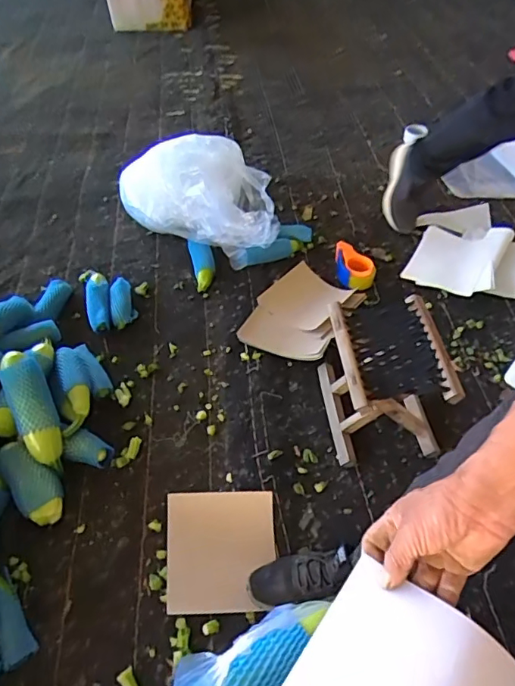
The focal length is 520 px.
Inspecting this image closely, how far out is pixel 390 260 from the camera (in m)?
1.456

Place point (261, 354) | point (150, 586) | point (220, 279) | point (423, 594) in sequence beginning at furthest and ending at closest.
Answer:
point (220, 279) → point (261, 354) → point (150, 586) → point (423, 594)

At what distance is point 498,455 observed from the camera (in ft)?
1.372

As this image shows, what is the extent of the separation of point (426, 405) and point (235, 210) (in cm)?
70.2

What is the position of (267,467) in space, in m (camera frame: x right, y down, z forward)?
(0.022, 0.262, 1.097)

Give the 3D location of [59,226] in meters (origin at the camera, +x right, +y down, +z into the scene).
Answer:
(-0.588, -0.347, 1.545)

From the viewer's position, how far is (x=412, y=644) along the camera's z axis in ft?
1.473

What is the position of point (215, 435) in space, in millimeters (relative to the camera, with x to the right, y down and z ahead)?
(-94, 208, 1168)

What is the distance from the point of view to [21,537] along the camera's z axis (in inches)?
39.43

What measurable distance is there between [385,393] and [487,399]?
38.3 centimetres

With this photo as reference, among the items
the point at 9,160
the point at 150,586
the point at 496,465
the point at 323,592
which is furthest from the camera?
the point at 9,160

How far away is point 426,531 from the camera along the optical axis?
1.464 ft

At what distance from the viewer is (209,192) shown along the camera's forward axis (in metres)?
1.360

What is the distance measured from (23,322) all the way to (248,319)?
539mm

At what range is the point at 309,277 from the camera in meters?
1.404

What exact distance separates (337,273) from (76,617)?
99.6cm

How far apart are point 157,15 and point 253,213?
0.577 m

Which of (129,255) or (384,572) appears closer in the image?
(384,572)

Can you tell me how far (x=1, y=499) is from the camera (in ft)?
3.399

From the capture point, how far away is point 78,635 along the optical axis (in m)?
0.926

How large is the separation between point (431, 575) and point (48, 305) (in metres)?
1.139

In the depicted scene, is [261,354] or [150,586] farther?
[261,354]
